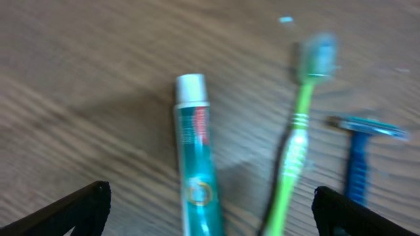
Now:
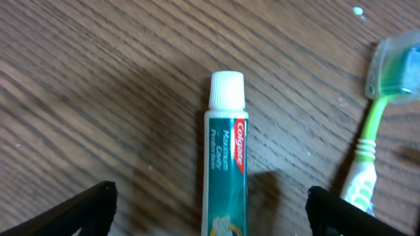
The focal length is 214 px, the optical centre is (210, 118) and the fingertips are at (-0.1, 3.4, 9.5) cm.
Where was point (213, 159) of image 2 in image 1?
[184, 137]
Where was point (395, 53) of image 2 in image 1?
[310, 49]
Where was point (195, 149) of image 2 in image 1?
[173, 134]
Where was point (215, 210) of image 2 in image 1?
[189, 173]
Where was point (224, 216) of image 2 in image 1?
[195, 176]
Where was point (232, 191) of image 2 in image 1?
[200, 157]
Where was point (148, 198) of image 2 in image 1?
[142, 173]
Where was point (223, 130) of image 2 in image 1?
[189, 115]
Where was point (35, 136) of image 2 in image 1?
[53, 138]
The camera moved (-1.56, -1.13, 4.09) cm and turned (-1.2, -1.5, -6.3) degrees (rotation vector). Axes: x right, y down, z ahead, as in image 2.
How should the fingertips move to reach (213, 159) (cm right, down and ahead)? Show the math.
In image 1: (184, 137)
Lens distortion: small
With the camera's turn undone = (184, 137) rotated by (1.2, 1.5, 6.3) degrees = (188, 130)
Disparity in y = 130 - 159 = -29 px
Pixels from centre = 130 - 118 = 12 px
Depth = (focal length * move down - pixels from centre * move ahead) / disparity = (214 * (-1.13) - 12 * 4.09) / (-29) = (-241.82 - 49.08) / (-29) = -290.9 / (-29) = 10.0 cm
Right of the camera = (x - centre x) * depth / focal length = (213 - 210) * 10.0 / 214 = 0.1 cm
Down from the camera = (y - centre y) * depth / focal length = (159 - 118) * 10.0 / 214 = 1.9 cm
Offset = (right, down, depth) - fingertips = (0.1, 1.9, 10.0) - (-0.1, 3.4, 9.5) = (0.2, -1.5, 0.5) cm
Between the fingers? maybe
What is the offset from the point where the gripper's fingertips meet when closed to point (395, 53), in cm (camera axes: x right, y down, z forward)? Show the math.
In image 1: (310, 49)
Lens distortion: small
With the camera's turn undone = (310, 49) rotated by (1.2, 1.5, 6.3) degrees = (325, 55)
Disparity in x = 325 - 395 = -70 px
Pixels from centre = 325 - 210 = 115 px
Depth = (focal length * move right - pixels from centre * move ahead) / disparity = (214 * (-1.56) - 115 * 4.09) / (-70) = (-333.84 - 470.35) / (-70) = -804.19 / (-70) = 11.5 cm
Right of the camera ≈ 10.1 cm
Down from the camera ≈ -3.6 cm
Offset = (right, down, depth) - fingertips = (10.1, -3.6, 11.5) - (-0.1, 3.4, 9.5) = (10.2, -7.0, 2.0) cm
Between the fingers? no
